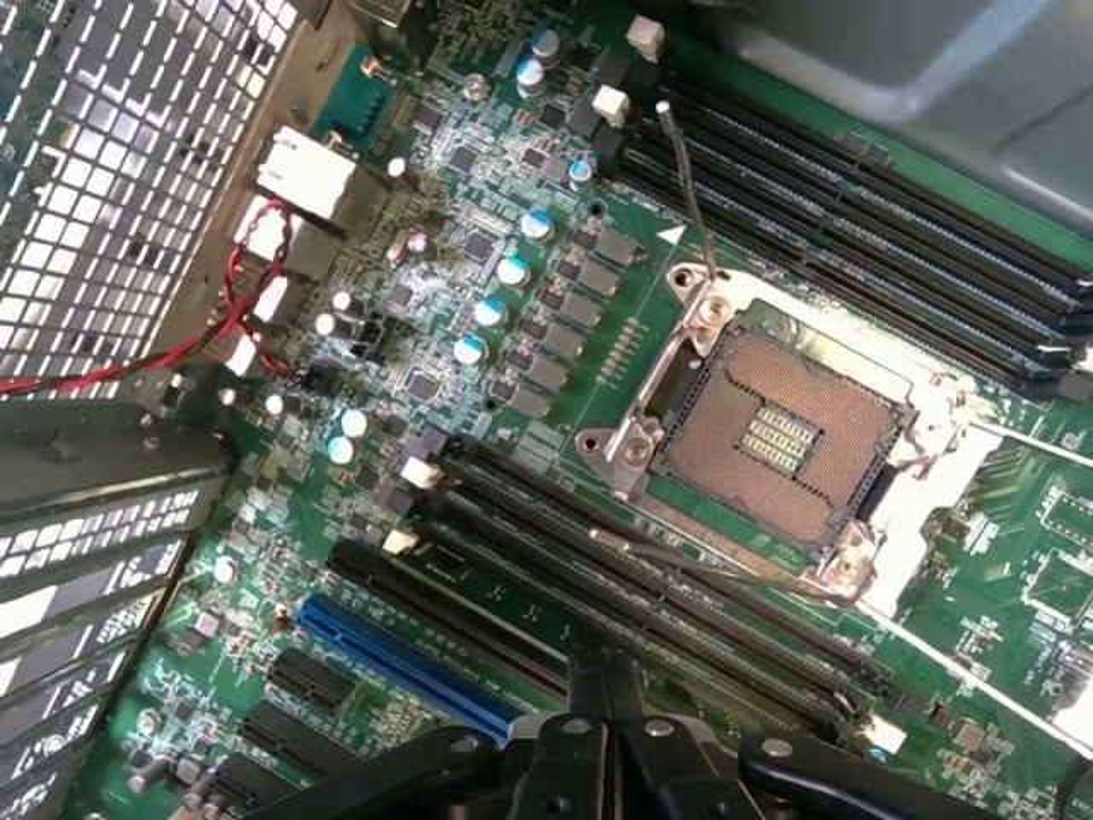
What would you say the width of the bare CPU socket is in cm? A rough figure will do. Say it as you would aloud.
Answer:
six centimetres
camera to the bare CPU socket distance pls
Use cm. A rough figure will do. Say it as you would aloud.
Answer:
twenty centimetres
